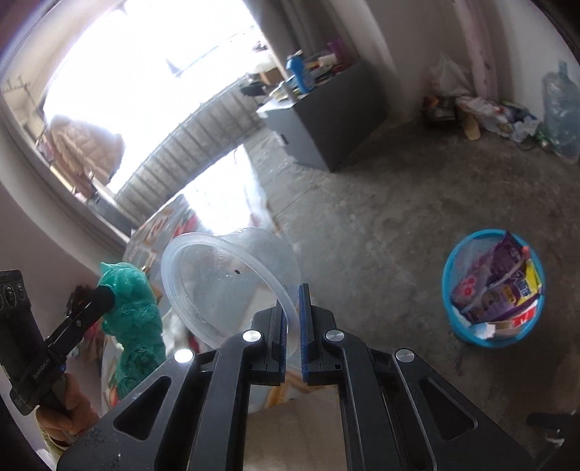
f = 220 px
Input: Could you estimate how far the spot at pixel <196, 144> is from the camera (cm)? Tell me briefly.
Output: The depth of the spot at pixel <196, 144> is 205 cm.
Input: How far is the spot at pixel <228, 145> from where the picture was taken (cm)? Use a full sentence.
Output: Seen from the camera, the spot at pixel <228, 145> lies at a depth of 219 cm.
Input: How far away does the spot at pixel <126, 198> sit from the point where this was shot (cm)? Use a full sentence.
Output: The camera is separated from the spot at pixel <126, 198> by 204 cm.
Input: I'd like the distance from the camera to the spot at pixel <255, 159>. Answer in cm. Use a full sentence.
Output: In this image, the depth of the spot at pixel <255, 159> is roughly 167 cm.
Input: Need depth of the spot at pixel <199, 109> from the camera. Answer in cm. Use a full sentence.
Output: The spot at pixel <199, 109> lies at roughly 183 cm from the camera.
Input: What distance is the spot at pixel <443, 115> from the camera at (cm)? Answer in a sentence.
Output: The distance between the camera and the spot at pixel <443, 115> comes out to 77 cm.
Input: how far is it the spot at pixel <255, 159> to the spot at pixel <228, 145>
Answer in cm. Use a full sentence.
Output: The distance separating the spot at pixel <255, 159> and the spot at pixel <228, 145> is roughly 76 cm.
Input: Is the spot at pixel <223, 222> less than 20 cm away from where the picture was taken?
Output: No.
